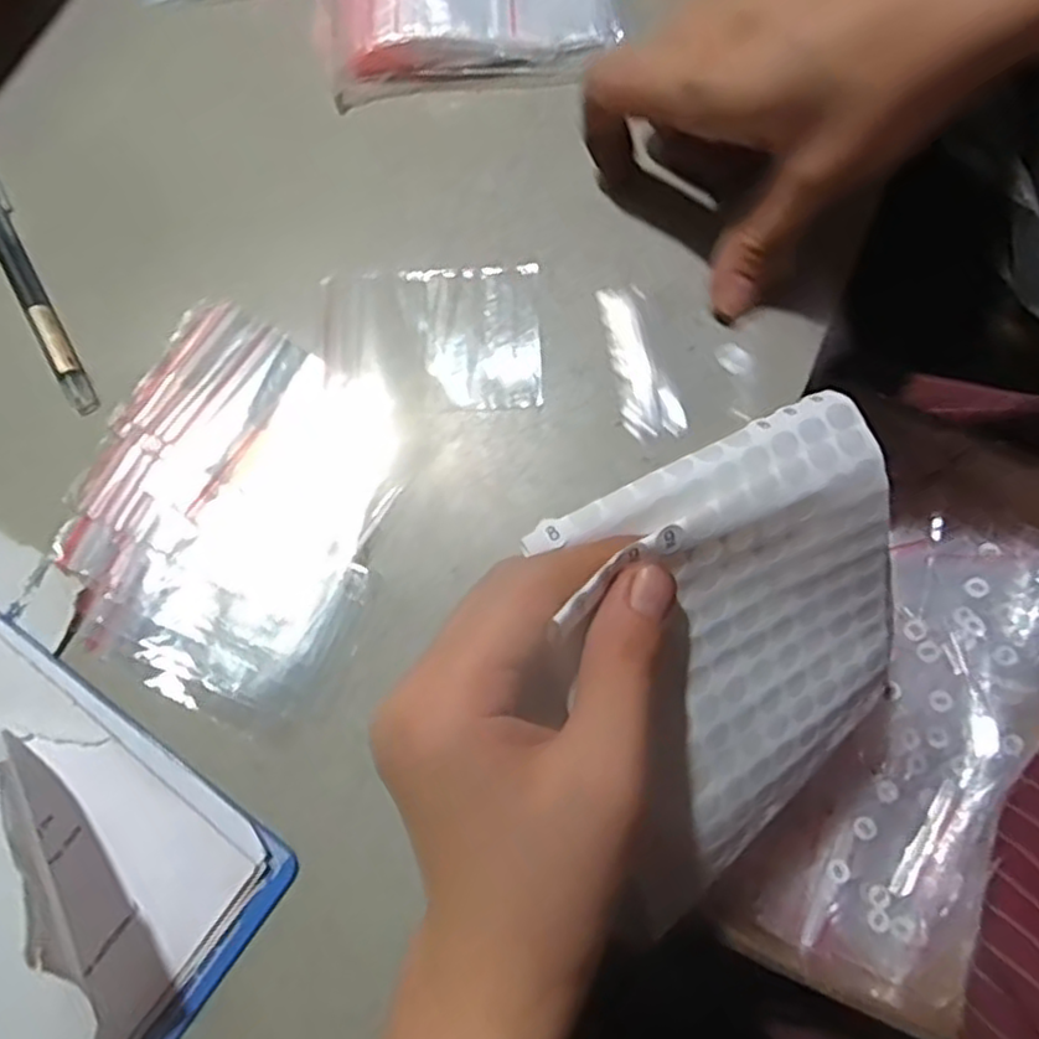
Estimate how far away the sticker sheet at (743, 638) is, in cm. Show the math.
Opposite edges: (544, 519), (651, 941)
True span ~ 14.9 cm
Apparent span = sqrt((651 - 544)**2 + (941 - 519)**2) = 435 px
Focal length ~ 820 px
Depth = focal length * true span / apparent span = 820 * 14.9 / 435 = 28.1 cm
